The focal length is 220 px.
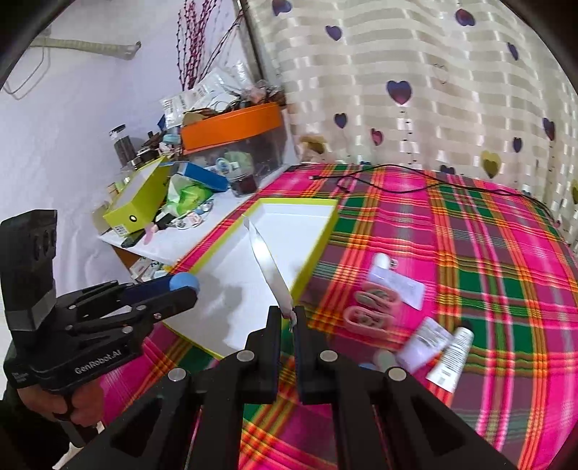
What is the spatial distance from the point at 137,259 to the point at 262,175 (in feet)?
2.457

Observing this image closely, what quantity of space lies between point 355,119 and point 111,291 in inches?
24.60

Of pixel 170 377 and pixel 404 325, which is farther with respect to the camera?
pixel 404 325

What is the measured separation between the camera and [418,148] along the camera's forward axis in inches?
17.43

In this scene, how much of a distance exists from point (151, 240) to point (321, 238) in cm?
44.1

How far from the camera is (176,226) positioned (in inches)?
19.31

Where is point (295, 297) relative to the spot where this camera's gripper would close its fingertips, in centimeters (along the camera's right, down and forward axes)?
(0.9, 1.1, 11.2)

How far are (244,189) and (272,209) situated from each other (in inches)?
6.64

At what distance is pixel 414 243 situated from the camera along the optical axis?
10.90 inches

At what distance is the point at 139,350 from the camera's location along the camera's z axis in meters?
0.099

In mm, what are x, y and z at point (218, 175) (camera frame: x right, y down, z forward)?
(-191, -219, 574)

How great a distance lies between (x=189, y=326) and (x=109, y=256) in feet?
2.855

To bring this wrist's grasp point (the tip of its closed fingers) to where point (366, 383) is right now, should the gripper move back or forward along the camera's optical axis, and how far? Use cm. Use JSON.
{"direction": "back", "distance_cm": 6.4}

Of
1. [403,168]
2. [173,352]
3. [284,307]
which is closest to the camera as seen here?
[284,307]

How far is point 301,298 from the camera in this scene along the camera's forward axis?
253 millimetres

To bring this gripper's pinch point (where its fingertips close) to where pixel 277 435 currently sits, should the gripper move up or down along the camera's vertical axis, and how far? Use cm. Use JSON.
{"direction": "down", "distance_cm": 11.5}

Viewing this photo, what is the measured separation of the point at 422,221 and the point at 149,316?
0.377 metres

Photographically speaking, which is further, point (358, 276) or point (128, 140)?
point (128, 140)

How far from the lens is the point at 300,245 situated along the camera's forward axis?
323mm

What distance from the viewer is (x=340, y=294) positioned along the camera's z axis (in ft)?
0.800

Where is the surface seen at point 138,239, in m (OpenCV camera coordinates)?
(-0.405, -0.040, 0.510)

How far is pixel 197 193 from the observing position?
55.6 cm

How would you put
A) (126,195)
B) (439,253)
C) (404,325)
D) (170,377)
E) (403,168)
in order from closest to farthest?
(170,377), (404,325), (439,253), (403,168), (126,195)

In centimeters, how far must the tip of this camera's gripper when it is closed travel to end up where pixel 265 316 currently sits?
11.9

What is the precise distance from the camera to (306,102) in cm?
46.7

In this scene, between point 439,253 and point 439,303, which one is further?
point 439,253

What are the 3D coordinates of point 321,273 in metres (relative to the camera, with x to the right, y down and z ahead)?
(0.044, 0.024, 0.276)
